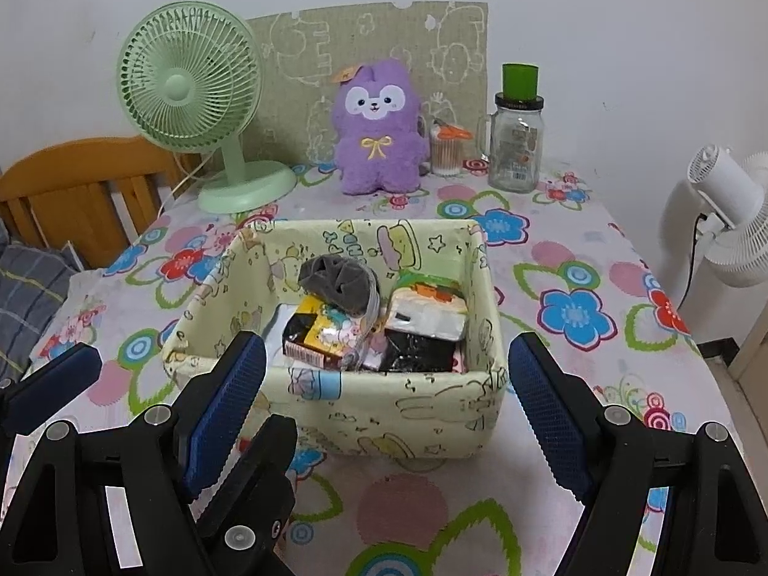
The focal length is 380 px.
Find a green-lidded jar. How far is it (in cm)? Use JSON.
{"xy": [517, 125], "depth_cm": 49.3}
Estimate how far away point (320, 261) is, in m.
0.268
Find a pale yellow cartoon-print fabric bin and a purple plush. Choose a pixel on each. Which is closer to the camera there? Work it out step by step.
Pale yellow cartoon-print fabric bin: pixel (343, 412), depth ≈ 19.0 cm
Purple plush: pixel (380, 149), depth ≈ 53.4 cm
Depths: 19.0 < 53.4
Closer: pale yellow cartoon-print fabric bin
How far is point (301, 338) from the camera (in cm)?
25.8
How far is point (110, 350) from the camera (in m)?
0.311
